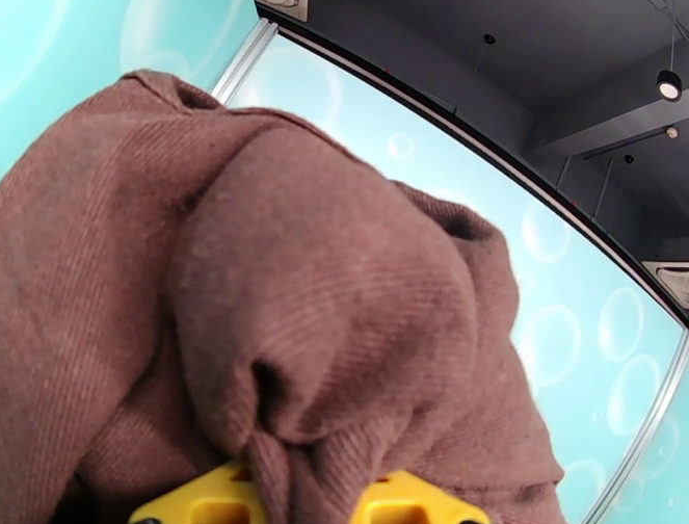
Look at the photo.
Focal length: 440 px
Tell me if pixel column 348, row 358 is beyond 0.03 m from the camera.
Yes.
Which is nearer to the camera, would you say: pixel column 506, row 36 or pixel column 608, row 21? Reply in plain English.
Pixel column 608, row 21 is closer.
Tell me the distance between pixel column 635, row 166 and pixel column 608, row 21. Reply in plain English.
Around 1.52 m, point to point.
Judging by depth only, is pixel column 635, row 166 nearer to the viewer than pixel column 123, row 8?
No.
Would you say pixel column 583, row 181 sits under 4.1 m away from the camera?
Yes.
What's the camera depth reading for pixel column 615, row 78? Reply in plain English.
Approximately 2.22 m.
If you measured straight from pixel column 348, row 358 to pixel column 615, row 78 with a ruler, what would you get? Reply in plain English.
About 3.06 m, straight-line.
Not the pixel distance, the real one: how far is pixel column 583, row 181 from pixel column 506, row 36? Reply in plain English.
My estimate is 1.36 m.
